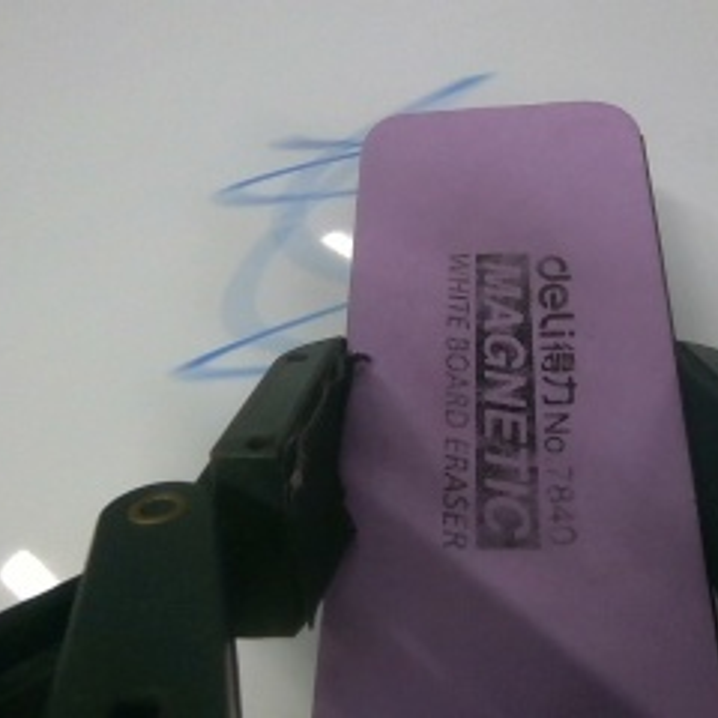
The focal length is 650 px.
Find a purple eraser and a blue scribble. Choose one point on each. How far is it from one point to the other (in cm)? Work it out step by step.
Purple eraser: pixel (519, 602), depth ≈ 7.6 cm
Blue scribble: pixel (312, 183), depth ≈ 15.2 cm
Difference across the image ≈ 8.0 cm
Depth difference = 15.2 - 7.6 = 7.6 cm
Straight-line distance = √(difference across the image² + depth difference²) = √(8.0² + 7.6²) = 11.0 cm
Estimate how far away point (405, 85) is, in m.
0.162
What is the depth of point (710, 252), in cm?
13.4
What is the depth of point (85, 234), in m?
0.152
